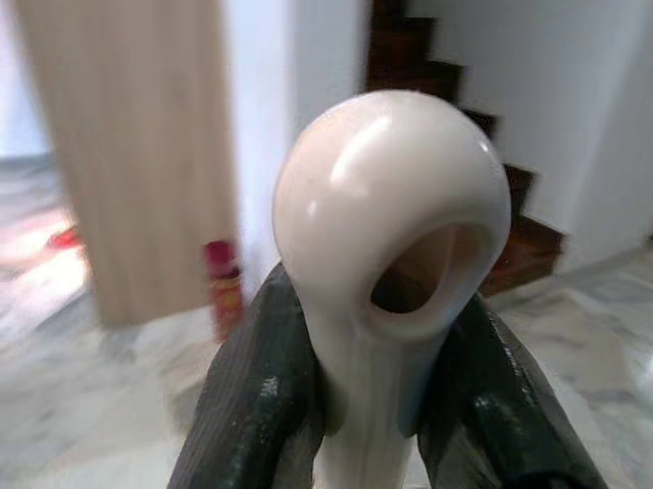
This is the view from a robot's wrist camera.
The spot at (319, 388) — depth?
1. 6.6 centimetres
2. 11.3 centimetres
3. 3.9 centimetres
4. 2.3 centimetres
1
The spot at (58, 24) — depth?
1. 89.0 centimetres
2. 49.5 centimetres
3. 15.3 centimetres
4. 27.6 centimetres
1
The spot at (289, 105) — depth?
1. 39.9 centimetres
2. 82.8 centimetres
2
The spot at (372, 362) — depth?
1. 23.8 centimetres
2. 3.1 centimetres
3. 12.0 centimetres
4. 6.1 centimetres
4
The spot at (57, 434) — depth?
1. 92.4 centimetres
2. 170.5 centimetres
1
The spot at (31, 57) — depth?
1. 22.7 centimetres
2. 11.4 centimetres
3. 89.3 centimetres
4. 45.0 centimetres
3
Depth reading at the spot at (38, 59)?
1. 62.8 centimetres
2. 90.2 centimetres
2
